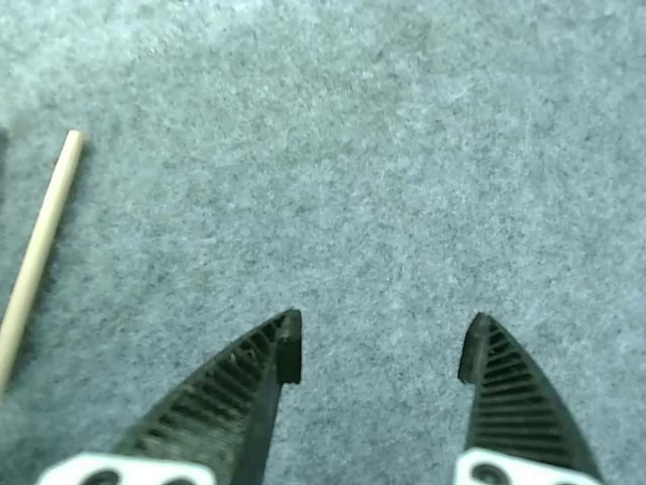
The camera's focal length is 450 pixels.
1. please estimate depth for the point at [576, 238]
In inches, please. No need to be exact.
7
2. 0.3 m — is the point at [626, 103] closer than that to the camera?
Yes
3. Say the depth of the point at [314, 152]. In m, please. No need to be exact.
0.17
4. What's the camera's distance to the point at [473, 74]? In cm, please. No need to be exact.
19
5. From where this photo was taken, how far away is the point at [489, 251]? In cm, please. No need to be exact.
17
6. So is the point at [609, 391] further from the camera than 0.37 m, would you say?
No
